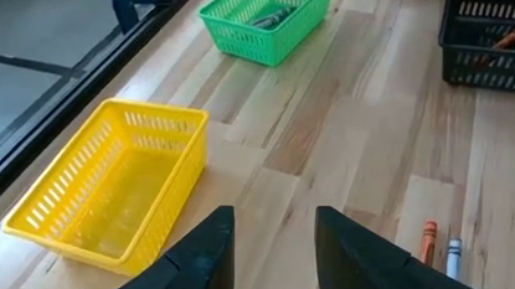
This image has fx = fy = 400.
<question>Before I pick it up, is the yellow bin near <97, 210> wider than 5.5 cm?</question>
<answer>Yes</answer>
